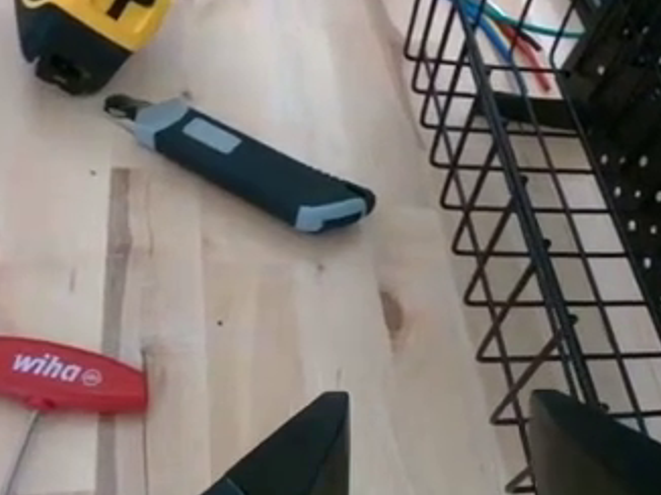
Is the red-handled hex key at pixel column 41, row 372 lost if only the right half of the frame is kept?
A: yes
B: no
A

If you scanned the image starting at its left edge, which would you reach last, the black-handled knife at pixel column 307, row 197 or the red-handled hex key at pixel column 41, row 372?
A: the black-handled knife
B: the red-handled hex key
A

